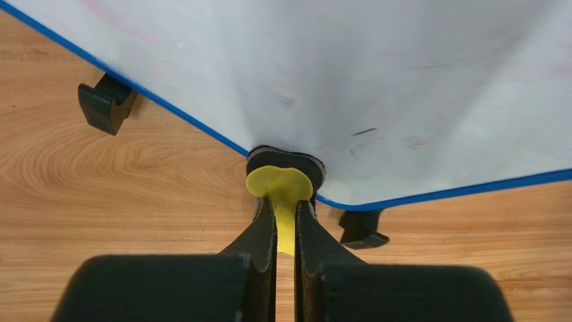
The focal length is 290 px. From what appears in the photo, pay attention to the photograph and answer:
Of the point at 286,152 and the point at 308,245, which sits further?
the point at 286,152

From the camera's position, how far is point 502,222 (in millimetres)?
212

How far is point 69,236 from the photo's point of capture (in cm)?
18.4

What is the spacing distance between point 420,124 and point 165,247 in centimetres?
17.3

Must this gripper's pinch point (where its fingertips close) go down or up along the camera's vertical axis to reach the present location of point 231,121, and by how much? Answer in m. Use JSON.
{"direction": "up", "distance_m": 0.039}

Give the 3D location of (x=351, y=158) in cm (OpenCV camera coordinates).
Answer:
(2.9, -0.2, 13.6)

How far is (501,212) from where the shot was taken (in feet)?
0.681

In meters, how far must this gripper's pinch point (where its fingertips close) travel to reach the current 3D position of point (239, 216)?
0.053

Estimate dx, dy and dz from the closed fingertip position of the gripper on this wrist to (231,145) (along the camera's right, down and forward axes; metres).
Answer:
(-0.030, -0.029, 0.002)

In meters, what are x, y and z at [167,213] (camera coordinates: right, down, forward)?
(-0.077, 0.031, 0.183)

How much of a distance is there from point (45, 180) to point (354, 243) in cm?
19.2

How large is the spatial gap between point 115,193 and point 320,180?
0.416 feet

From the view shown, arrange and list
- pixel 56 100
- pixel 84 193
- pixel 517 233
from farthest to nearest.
pixel 517 233 → pixel 84 193 → pixel 56 100

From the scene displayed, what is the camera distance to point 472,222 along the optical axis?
0.686 ft

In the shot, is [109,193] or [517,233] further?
[517,233]

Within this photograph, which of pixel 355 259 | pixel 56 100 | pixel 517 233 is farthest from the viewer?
pixel 517 233

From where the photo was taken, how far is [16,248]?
185 mm

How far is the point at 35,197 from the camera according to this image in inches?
6.71

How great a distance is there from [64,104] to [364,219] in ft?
0.611

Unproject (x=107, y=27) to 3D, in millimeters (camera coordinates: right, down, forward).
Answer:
(-71, -53, 111)

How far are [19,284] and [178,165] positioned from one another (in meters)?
0.147

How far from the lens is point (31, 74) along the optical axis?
0.143 meters

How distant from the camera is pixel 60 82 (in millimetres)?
145

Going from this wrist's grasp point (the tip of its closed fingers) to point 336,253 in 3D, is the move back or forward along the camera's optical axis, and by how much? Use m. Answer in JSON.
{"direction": "back", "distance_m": 0.068}

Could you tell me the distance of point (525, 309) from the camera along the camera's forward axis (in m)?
0.258

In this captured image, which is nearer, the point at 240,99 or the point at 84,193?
the point at 240,99

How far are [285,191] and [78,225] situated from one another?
5.62 inches
